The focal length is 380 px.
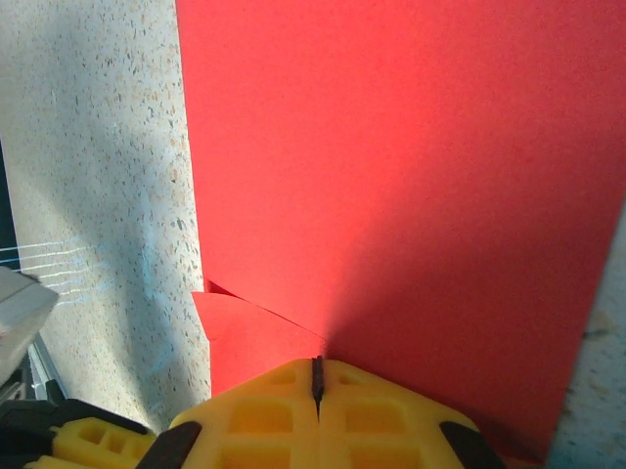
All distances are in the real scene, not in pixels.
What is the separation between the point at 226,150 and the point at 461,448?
9.4 cm

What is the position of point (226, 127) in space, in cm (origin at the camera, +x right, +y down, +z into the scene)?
(-2.6, -3.2, 11.1)

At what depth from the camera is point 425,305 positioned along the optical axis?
0.236 feet

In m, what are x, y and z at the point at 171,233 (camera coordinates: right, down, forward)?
(-0.056, -0.002, 0.151)

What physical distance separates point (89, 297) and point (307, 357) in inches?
9.07

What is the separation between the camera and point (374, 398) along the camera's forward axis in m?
0.071

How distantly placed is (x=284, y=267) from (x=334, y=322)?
0.021 meters

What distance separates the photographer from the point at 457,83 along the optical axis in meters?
0.060

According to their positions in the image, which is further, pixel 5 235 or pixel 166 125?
pixel 5 235

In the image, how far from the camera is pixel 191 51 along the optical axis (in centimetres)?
11.9

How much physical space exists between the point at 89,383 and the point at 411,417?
0.339m

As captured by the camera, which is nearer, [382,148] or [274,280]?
[382,148]

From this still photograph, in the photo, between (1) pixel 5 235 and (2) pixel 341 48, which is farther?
(1) pixel 5 235

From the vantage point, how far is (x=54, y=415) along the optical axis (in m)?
0.161

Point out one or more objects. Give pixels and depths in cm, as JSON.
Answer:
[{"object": "paper", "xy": [410, 176], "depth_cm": 7.0}]

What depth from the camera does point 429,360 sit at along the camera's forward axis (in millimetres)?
73

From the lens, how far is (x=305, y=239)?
0.094 metres

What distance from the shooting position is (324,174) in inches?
3.39
